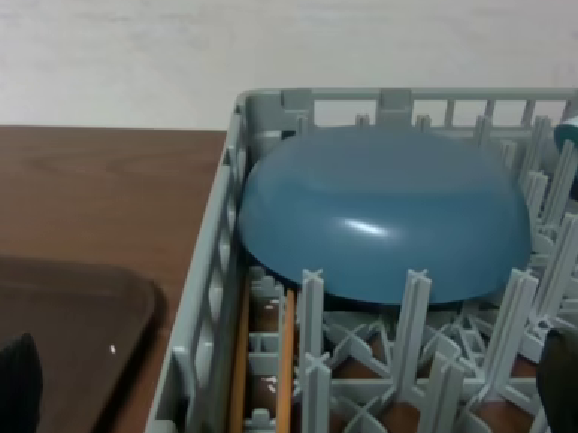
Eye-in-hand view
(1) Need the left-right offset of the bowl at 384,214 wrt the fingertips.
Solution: Close to 4.9 centimeters right.
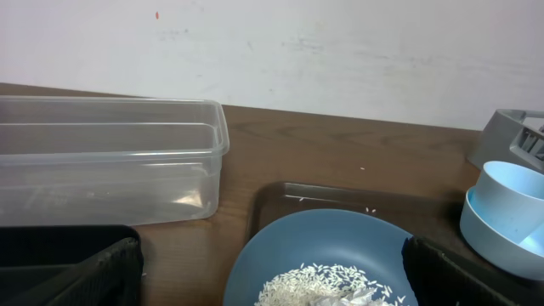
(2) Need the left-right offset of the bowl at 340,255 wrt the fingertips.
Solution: Close to 7.2 centimeters right.
